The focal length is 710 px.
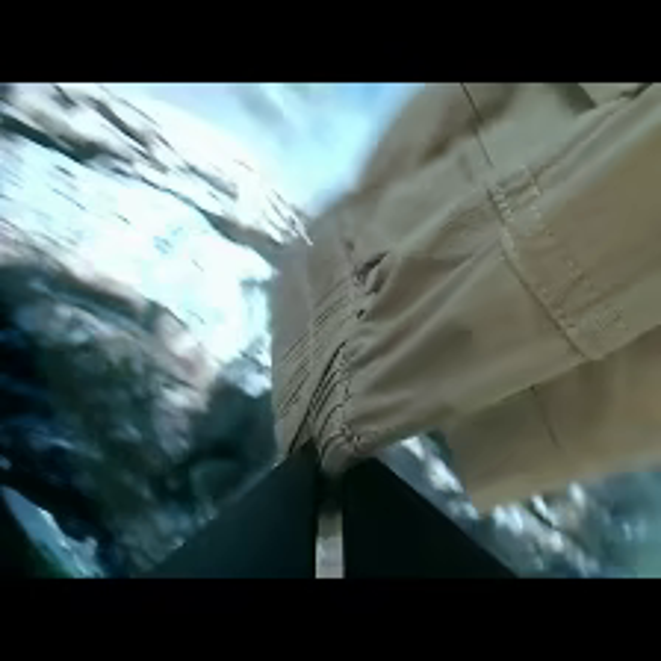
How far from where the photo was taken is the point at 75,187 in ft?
1.133

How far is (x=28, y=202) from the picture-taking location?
0.353 metres

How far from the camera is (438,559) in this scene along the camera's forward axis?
10.4 centimetres

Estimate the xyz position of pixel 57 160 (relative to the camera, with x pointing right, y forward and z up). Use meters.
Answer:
(-0.122, 0.346, 0.089)

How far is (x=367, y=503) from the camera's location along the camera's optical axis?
0.126 metres

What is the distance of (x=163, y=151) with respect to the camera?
1.088 ft

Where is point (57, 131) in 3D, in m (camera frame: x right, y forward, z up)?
(-0.122, 0.344, 0.102)

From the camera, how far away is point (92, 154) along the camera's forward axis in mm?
341

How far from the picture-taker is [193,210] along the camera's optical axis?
0.332m

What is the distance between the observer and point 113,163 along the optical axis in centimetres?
33.9

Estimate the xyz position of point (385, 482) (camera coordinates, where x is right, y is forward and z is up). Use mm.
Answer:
(14, 132, -26)

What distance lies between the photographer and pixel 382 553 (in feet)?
0.355
